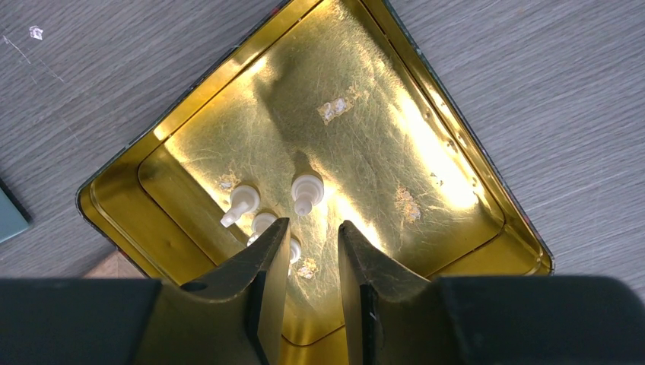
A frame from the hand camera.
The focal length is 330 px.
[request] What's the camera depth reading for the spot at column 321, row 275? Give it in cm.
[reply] Around 21.9 cm.
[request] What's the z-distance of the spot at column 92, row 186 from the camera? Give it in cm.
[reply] Around 16.0 cm.
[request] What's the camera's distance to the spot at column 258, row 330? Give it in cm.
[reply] Around 7.0 cm.
